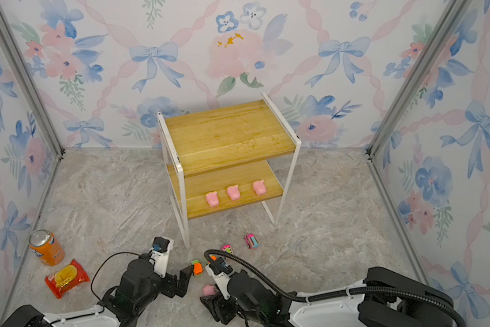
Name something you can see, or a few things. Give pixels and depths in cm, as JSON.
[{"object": "wooden two-tier white-frame shelf", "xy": [218, 159], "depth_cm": 74.9}]
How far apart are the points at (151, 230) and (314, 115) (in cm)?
68.0
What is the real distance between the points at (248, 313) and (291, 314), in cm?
12.3
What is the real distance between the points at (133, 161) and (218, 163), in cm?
53.3
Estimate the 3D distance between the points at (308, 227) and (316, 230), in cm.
2.3
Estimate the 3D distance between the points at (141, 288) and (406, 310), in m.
0.471
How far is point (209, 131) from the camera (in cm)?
80.9
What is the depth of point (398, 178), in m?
1.109
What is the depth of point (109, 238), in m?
0.999
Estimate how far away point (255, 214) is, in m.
1.050
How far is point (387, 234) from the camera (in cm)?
100.7
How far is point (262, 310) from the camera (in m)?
0.668
